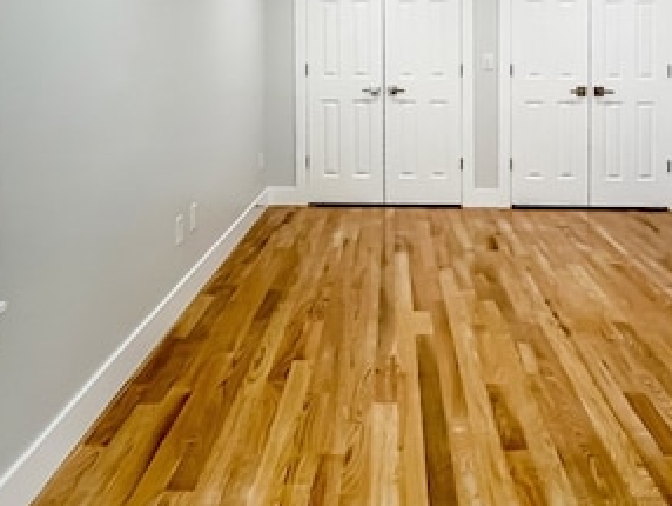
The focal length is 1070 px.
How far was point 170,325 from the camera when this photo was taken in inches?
186

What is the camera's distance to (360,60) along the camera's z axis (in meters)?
8.60

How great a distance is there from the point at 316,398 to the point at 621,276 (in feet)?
9.18

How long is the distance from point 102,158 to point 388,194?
522 cm

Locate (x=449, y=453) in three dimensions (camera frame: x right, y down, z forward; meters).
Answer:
(0.34, 0.60, 3.21)

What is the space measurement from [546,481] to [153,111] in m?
2.35

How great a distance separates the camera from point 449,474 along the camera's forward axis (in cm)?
303

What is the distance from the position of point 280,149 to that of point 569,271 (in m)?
3.25

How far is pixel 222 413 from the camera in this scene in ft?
11.7

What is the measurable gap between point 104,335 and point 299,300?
70.9 inches

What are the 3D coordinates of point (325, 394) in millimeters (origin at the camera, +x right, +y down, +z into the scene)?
(-39, 500, 3777)

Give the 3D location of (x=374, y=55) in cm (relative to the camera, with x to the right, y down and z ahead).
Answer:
(30, -155, 858)

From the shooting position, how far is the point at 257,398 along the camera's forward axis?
3.72 m

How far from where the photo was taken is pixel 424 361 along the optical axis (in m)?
4.24

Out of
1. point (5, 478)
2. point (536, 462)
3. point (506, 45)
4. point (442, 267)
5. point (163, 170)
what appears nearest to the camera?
point (5, 478)

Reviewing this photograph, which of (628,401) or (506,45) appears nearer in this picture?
(628,401)

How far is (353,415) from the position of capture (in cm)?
355

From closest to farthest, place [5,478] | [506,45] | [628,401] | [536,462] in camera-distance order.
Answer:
[5,478] < [536,462] < [628,401] < [506,45]

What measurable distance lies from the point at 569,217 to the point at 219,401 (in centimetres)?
505

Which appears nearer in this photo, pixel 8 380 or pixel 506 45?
pixel 8 380

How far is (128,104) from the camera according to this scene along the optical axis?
13.1ft

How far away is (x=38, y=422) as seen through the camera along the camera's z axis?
2.89m

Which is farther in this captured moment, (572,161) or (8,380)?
(572,161)
